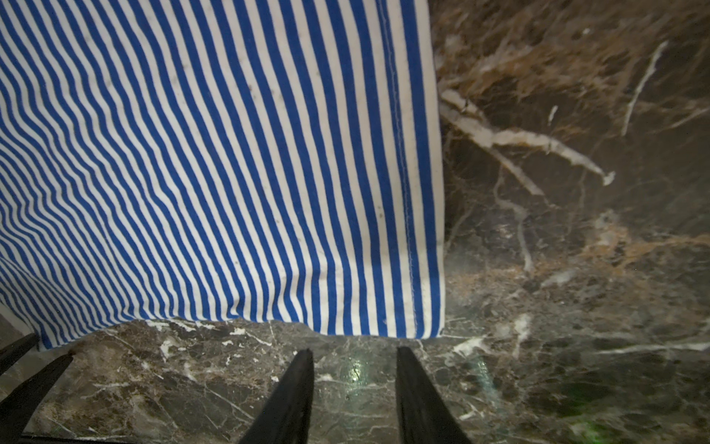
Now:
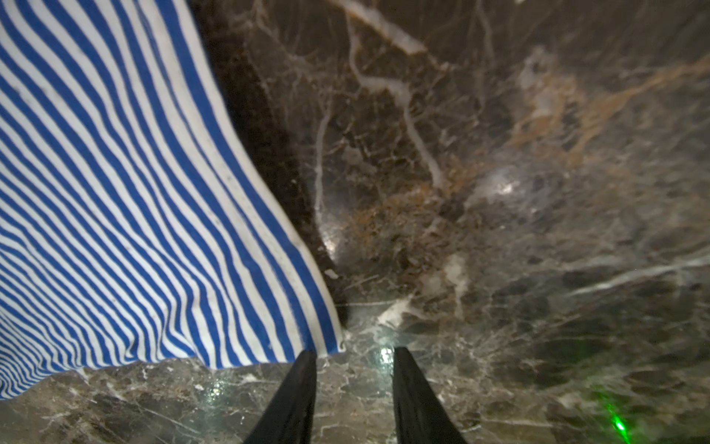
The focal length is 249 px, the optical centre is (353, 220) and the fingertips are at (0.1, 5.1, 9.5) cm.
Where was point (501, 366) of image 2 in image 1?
[535, 396]
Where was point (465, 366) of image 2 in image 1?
[508, 392]
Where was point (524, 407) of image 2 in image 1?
[543, 429]
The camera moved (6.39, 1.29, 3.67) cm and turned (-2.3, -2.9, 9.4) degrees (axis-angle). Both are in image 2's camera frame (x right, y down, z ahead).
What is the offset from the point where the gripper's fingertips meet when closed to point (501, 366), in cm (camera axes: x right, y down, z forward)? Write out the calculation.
Same point in image 1: (535, 396)
Lens distortion: small
Corrected for the turn = (535, 396) rotated by (2.3, 2.9, -9.4) degrees = (577, 355)
Shift in x = 577 - 501 = 76 px
Pixels from centre = 577 - 353 = 224 px
Depth = (focal length × move right - pixels from centre × move ahead) / shift = (249 × 6.39 - 224 × 3.67) / 76 = (1591.11 - 822.08) / 76 = 769.03 / 76 = 10.1 cm
Right of the camera ≈ 6.0 cm
Down from the camera ≈ 5.5 cm
Offset = (right, down, depth) - fingertips = (6.0, 5.5, 10.1) - (0.1, 5.1, 9.5) = (5.9, 0.4, 0.6) cm
If I closed now, would that point be between the fingertips? no
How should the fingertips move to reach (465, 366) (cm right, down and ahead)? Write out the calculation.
Same point in image 1: (508, 392)
Lens distortion: small
Corrected for the turn = (508, 392) rotated by (2.3, 2.9, -9.4) degrees = (548, 355)
Shift in x = 548 - 465 = 83 px
Pixels from centre = 548 - 353 = 195 px
Depth = (focal length × move right - pixels from centre × move ahead) / shift = (249 × 6.39 - 195 × 3.67) / 83 = (1591.11 - 715.65) / 83 = 875.46 / 83 = 10.5 cm
Right of the camera ≈ 4.7 cm
Down from the camera ≈ 5.8 cm
Offset = (right, down, depth) - fingertips = (4.7, 5.8, 10.5) - (0.1, 5.1, 9.5) = (4.6, 0.7, 1.0) cm
If I closed now, would that point be between the fingertips? maybe
